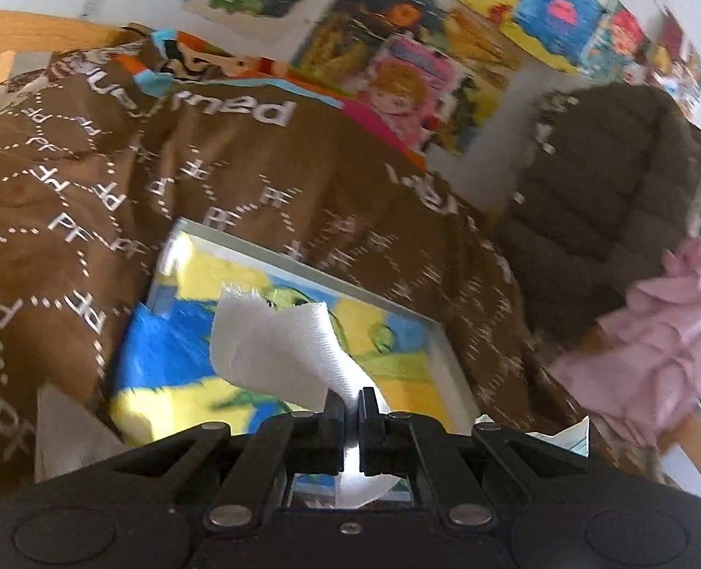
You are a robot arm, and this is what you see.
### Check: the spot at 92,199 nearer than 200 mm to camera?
nope

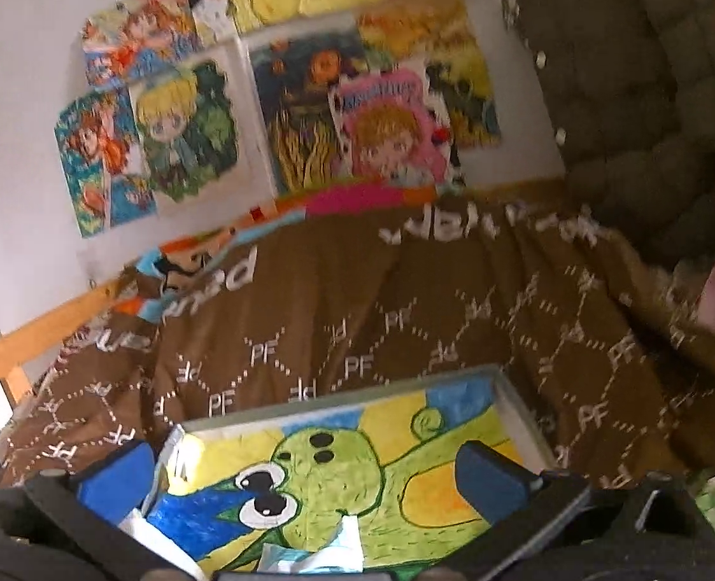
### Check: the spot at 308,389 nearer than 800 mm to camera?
yep

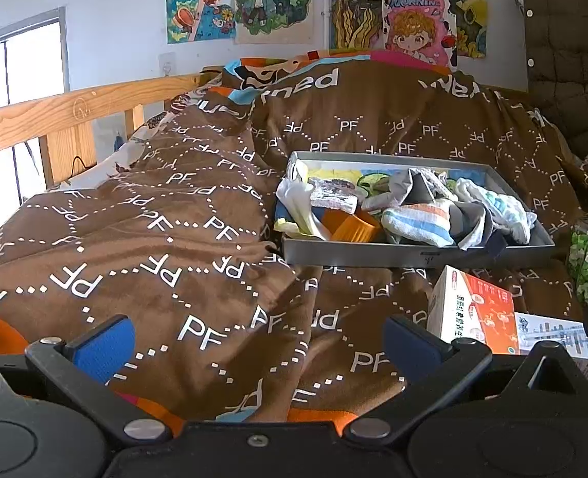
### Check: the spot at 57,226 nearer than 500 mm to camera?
yep

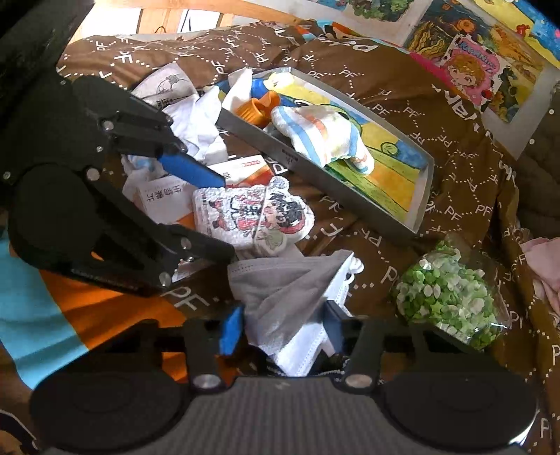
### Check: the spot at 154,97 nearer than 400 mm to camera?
yep

